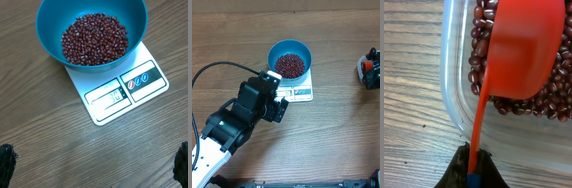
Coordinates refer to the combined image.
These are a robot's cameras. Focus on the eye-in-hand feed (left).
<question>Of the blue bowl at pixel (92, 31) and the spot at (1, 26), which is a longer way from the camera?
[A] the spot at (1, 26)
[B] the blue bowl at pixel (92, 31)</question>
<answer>[A]</answer>
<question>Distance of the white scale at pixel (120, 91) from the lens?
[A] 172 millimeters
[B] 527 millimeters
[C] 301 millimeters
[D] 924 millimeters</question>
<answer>[C]</answer>
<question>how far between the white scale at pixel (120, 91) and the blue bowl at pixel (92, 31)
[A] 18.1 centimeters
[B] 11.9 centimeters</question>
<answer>[B]</answer>
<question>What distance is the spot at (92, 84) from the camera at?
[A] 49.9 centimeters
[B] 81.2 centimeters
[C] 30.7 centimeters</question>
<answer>[C]</answer>
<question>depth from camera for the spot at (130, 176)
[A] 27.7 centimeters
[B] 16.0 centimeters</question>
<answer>[A]</answer>
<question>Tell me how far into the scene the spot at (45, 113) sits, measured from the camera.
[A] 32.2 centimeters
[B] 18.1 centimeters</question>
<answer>[A]</answer>
